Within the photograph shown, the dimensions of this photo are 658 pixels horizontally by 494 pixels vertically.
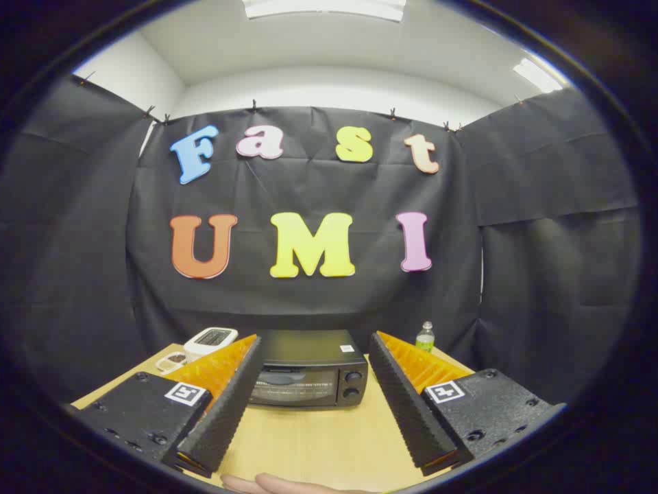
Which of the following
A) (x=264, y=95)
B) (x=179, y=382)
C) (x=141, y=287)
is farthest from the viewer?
(x=264, y=95)

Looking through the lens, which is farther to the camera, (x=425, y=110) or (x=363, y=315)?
(x=425, y=110)

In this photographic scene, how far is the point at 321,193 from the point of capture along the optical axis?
0.970 meters

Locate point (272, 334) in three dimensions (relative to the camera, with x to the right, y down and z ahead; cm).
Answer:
(-17.0, 30.7, 61.0)

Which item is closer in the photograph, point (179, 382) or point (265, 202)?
point (179, 382)

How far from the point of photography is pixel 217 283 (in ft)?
2.733

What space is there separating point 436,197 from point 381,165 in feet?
1.096

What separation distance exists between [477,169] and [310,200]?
3.122ft

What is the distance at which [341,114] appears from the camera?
1.045 m

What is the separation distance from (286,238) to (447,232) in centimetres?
76.8

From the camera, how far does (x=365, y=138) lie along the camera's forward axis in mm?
1034

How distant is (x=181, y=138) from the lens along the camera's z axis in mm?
879

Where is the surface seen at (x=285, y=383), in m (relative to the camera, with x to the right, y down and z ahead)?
(-0.095, 0.359, 0.406)

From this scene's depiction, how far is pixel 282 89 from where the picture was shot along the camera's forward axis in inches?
42.44

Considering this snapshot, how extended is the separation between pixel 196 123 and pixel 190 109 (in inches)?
12.56

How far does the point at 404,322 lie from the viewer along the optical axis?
913 mm

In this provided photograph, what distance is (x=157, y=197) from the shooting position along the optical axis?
0.809 meters

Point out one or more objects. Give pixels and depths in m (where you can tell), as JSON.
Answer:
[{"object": "white scale", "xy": [209, 340], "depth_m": 0.565}, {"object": "green bottle", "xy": [425, 336], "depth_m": 0.588}, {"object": "small dish", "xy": [173, 360], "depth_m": 0.548}, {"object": "pale wooden worktop", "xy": [317, 439]}, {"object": "toaster oven", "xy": [307, 370], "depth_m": 0.414}]
